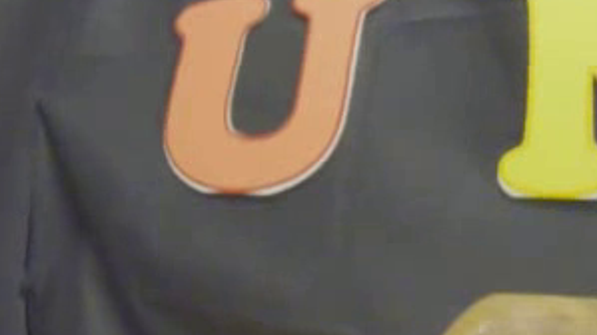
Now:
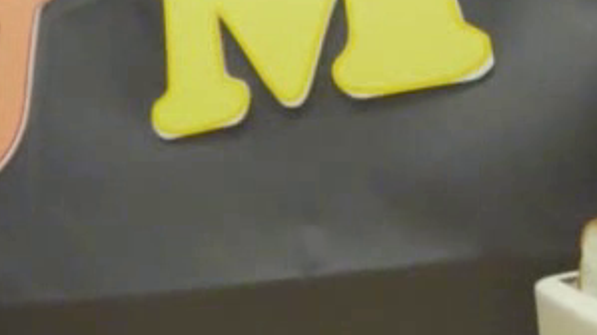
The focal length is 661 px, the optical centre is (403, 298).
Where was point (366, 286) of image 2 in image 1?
out of view
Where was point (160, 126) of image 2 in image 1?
[507, 180]
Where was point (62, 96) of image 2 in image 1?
[385, 118]
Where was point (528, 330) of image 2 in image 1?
out of view
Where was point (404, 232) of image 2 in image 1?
out of view
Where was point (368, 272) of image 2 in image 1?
out of view
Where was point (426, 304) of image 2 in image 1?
out of view
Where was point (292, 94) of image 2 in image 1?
out of view
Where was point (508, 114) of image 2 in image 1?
out of view
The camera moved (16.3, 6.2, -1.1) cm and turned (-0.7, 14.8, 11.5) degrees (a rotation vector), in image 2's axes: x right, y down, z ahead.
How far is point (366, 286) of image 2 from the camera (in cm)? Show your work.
Match in image 1: out of view, so can't triangulate
Depth by eye ≈ 60.0 cm
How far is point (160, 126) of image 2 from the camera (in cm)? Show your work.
Match in image 1: (507, 180)
Lens distortion: too large to triangulate
Depth by eye ≈ 62.4 cm
